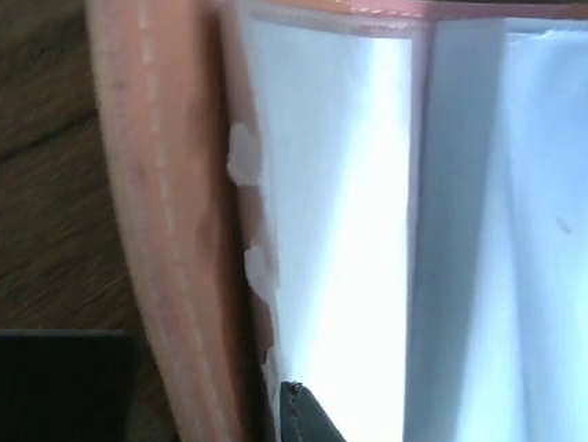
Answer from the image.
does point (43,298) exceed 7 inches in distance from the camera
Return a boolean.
false
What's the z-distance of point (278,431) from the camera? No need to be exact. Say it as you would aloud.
three inches
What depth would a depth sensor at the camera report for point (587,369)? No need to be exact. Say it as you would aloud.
four inches
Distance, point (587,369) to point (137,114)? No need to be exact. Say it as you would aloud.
four inches
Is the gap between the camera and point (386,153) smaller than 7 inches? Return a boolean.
true
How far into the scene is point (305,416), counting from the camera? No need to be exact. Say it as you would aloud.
three inches
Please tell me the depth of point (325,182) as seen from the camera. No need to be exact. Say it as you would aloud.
three inches
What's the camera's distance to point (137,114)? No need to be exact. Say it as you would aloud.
two inches
